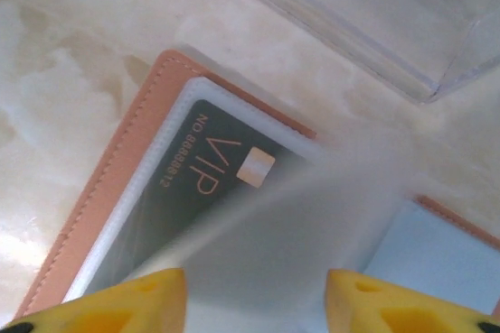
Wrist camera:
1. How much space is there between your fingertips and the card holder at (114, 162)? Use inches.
2.5 in from the fingertips.
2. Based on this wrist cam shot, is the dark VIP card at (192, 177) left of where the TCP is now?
yes
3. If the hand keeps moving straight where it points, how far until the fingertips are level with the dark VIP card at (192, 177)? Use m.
0.031 m more.
